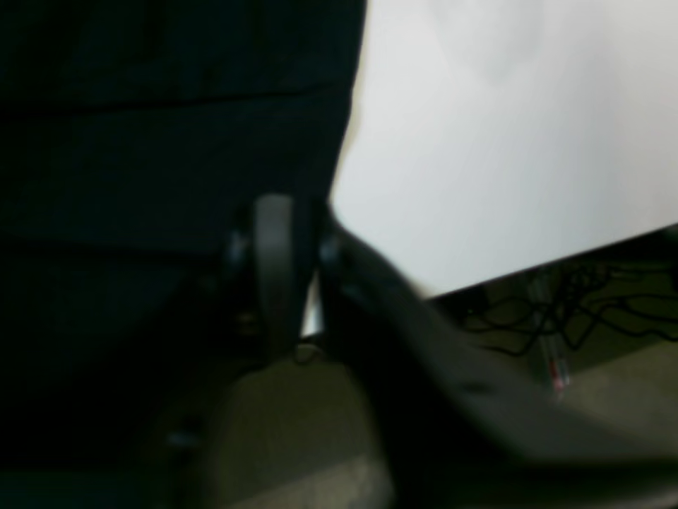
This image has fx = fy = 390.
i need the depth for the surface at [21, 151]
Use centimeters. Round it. around 12cm
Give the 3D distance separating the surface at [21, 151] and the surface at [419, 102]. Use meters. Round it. around 0.16m
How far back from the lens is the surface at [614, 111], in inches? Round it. around 9in
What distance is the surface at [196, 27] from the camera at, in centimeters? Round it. around 14cm
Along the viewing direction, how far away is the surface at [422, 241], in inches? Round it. around 7in
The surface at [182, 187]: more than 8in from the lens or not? no
